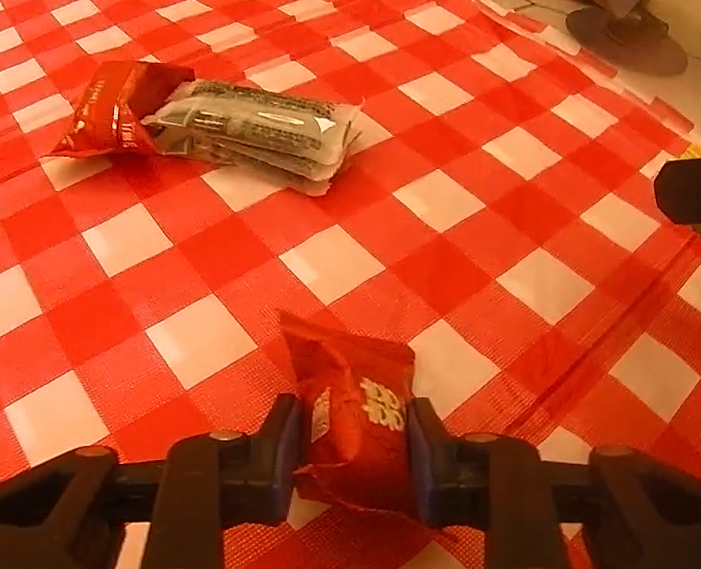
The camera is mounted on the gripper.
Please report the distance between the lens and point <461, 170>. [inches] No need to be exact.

10 inches

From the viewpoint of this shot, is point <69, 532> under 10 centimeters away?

yes

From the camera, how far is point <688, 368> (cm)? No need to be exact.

19 centimeters

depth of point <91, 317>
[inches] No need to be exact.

8 inches

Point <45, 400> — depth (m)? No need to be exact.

0.18 meters

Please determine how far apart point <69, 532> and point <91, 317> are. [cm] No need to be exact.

14 centimeters

